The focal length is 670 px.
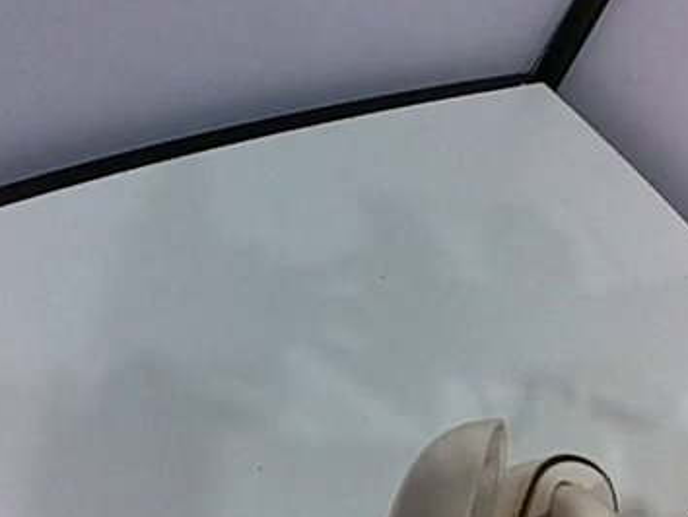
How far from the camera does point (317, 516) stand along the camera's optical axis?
377 millimetres

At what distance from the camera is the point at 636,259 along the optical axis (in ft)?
2.026

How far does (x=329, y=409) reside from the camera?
0.426 meters

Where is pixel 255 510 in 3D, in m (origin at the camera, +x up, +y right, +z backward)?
(-0.146, -0.053, -0.369)

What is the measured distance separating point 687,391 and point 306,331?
335 mm

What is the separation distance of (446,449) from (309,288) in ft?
1.265

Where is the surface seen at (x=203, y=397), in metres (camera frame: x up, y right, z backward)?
(-0.087, -0.089, -0.408)

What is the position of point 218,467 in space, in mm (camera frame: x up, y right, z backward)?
(-124, -75, -380)

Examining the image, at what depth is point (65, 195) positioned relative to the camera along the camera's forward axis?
0.481 metres

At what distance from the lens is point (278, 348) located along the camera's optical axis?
1.464 ft

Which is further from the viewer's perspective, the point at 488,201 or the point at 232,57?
the point at 488,201

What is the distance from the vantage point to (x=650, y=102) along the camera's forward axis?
0.740 metres

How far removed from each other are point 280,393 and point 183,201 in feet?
0.580

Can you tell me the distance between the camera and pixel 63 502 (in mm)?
339

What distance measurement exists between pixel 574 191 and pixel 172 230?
0.410 meters

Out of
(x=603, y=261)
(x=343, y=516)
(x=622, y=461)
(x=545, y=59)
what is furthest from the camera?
(x=545, y=59)

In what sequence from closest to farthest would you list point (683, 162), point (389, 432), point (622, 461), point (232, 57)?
point (389, 432) < point (622, 461) < point (232, 57) < point (683, 162)

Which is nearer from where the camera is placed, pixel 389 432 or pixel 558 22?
pixel 389 432

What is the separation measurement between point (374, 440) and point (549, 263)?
253mm

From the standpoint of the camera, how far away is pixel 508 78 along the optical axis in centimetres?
80.2

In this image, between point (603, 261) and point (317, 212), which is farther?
point (603, 261)

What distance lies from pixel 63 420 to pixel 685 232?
63.9 centimetres

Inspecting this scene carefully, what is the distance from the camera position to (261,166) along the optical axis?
1.824ft
